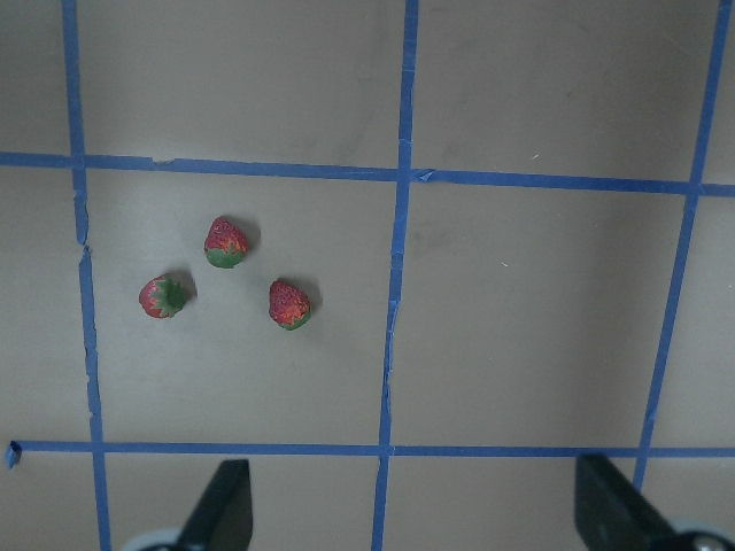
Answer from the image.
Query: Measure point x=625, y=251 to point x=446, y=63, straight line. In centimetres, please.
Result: Approx. 21.0 cm
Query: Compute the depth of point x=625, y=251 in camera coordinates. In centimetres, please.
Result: Approx. 43.6 cm
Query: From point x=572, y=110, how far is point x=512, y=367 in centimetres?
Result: Approx. 21.3 cm
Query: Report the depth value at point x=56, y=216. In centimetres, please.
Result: Approx. 40.2 cm
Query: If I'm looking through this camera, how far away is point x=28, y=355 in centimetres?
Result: Approx. 42.5 cm
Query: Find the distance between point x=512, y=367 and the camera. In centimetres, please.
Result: Approx. 45.4 cm
